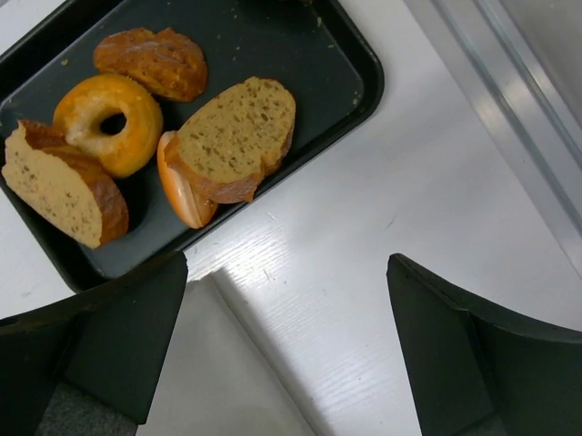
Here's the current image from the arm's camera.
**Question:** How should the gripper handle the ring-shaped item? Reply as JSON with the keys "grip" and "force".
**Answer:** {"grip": "pinch across the outer sides", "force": "gentle"}

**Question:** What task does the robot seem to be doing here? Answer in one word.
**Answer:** Sorting

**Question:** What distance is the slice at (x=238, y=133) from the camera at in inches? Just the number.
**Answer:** 11.1

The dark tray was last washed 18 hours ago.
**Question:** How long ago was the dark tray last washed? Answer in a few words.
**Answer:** 18 hours ago

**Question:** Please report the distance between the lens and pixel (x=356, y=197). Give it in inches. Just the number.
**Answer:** 12.6

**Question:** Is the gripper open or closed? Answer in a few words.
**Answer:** It is open.

